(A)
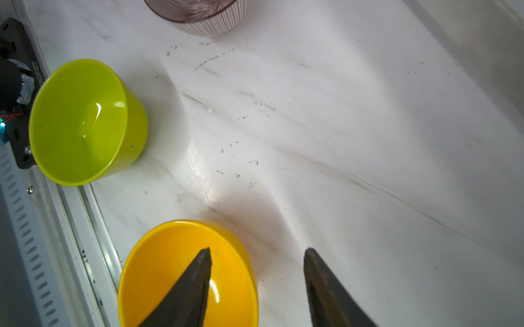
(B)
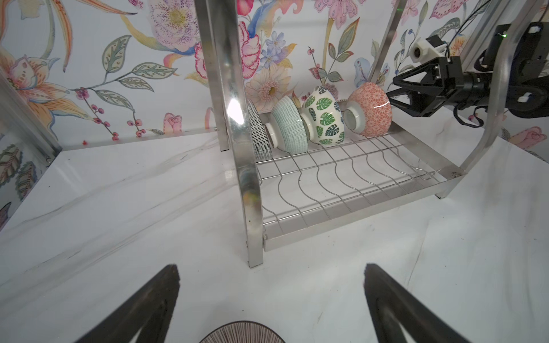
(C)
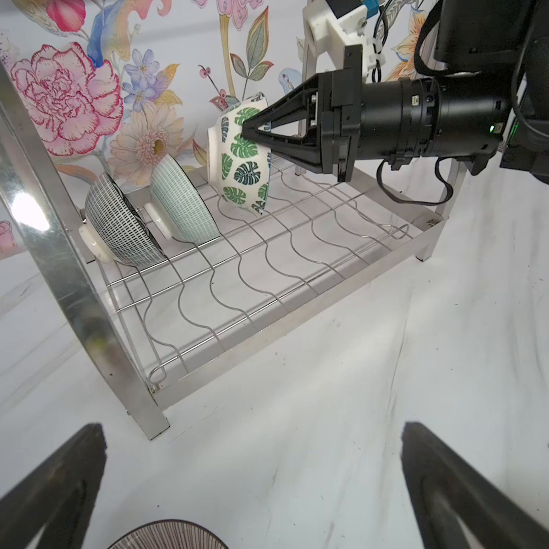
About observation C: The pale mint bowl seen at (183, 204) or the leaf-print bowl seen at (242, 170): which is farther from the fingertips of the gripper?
The pale mint bowl

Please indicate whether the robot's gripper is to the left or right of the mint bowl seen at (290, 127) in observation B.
Left

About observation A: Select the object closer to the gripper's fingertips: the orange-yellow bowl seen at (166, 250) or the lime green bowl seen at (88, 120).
The orange-yellow bowl

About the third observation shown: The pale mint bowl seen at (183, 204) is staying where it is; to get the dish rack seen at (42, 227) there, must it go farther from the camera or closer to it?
Farther

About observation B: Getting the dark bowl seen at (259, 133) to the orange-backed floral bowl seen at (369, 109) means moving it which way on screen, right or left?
Right

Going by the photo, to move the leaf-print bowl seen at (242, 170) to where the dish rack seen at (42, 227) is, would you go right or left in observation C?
Left

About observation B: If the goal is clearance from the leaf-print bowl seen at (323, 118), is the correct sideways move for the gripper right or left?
Left

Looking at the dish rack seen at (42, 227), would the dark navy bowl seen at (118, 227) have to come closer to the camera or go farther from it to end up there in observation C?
Closer

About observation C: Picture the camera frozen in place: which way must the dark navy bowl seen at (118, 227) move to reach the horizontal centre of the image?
Right

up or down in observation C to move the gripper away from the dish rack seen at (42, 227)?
Down

